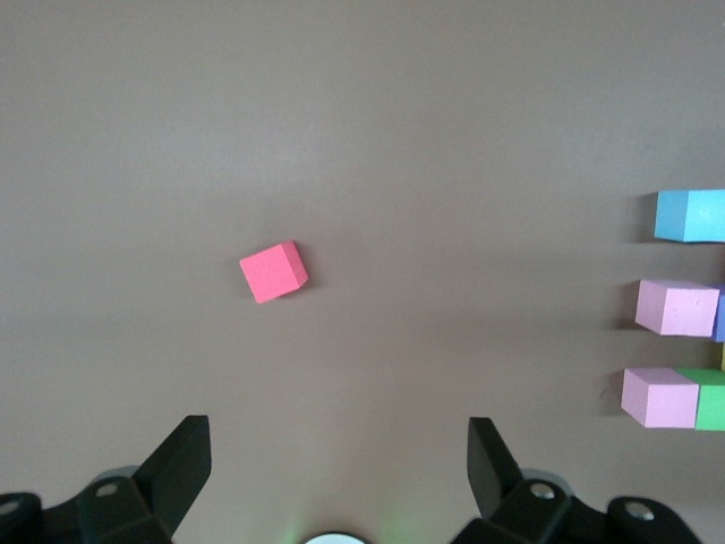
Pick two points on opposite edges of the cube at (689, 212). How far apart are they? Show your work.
True span ~ 6.0 cm
Endpoints: (689, 190), (689, 241)
Apparent span = 241 - 190 = 51 px
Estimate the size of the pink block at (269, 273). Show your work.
True span ~ 7.4 cm
Endpoints: (248, 282), (301, 261)
Apparent span = sqrt((301 - 248)**2 + (282 - 261)**2) = 57 px
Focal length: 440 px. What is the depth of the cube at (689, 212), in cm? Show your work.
Distance = focal length * true span / apparent span = 440 * 6.0 / 51 = 51.8 cm
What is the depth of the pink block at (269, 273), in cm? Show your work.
Distance = focal length * true span / apparent span = 440 * 7.4 / 57 = 57.1 cm
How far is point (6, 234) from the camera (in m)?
0.630
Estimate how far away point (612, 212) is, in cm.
58.0
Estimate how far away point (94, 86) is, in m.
0.587
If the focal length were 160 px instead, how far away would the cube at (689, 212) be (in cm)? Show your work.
Distance = focal length * true span / apparent span = 160 * 6.0 / 51 = 18.8 cm
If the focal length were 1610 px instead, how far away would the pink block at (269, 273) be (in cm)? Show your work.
Distance = focal length * true span / apparent span = 1610 * 7.4 / 57 = 209.0 cm
